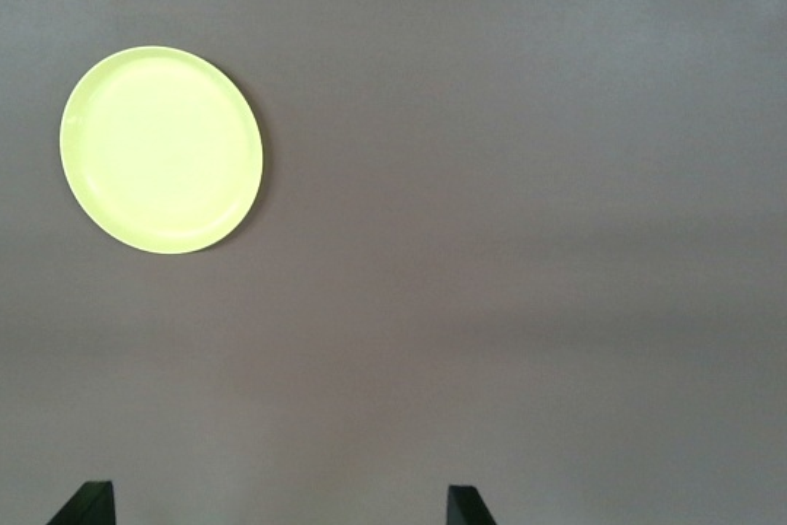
Let me know the depth of the yellow plate near (161,142). Answer in centimetres.

52.5

I'm about to grab the yellow plate near (161,142). How wide is it? Answer in centimetres.

18.6

